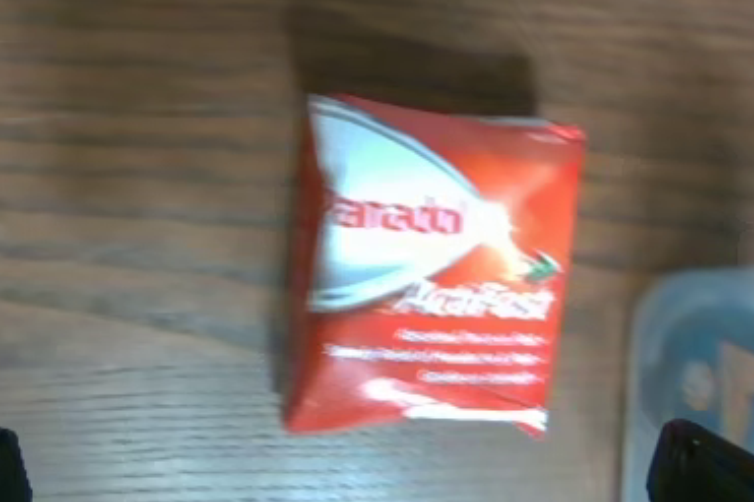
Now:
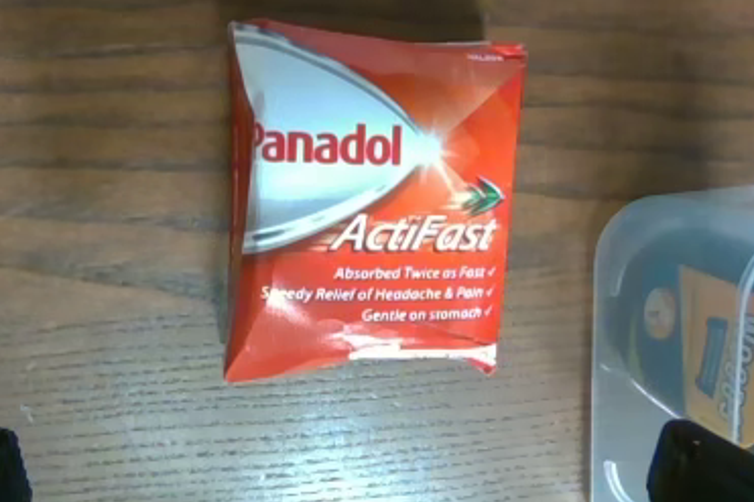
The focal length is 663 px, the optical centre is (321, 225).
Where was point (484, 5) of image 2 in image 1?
[540, 84]
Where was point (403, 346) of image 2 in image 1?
[457, 407]
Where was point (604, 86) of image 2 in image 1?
[648, 165]
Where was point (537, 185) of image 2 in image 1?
[581, 256]
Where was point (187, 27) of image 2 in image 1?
[262, 92]
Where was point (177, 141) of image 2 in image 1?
[245, 198]
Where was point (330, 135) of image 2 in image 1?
[402, 205]
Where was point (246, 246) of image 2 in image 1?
[314, 305]
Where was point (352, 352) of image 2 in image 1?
[408, 411]
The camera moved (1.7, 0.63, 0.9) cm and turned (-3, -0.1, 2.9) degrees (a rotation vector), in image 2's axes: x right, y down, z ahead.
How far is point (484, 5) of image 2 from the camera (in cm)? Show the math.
In image 1: (540, 84)
Lens distortion: small
Corrected for the turn = (540, 84) rotated by (3, 0.1, -2.9) degrees = (536, 36)
Shift in x = 536 − 484 = 52 px
Pixels from centre = 536 − 321 = 215 px
Depth = (focal length × move right − pixels from centre × move ahead) / shift = (663 × 1.7 − 215 × 0.9) / 52 = (1127.1 − 193.5) / 52 = 933.6 / 52 = 18.0 cm
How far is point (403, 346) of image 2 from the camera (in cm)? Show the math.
In image 1: (457, 407)
Lens distortion: small
Corrected for the turn = (457, 407) rotated by (3, 0.1, -2.9) degrees = (465, 363)
Shift in x = 465 − 403 = 62 px
Pixels from centre = 465 − 321 = 144 px
Depth = (focal length × move right − pixels from centre × move ahead) / shift = (663 × 1.7 − 144 × 0.9) / 62 = (1127.1 − 129.6) / 62 = 997.5 / 62 = 16.1 cm
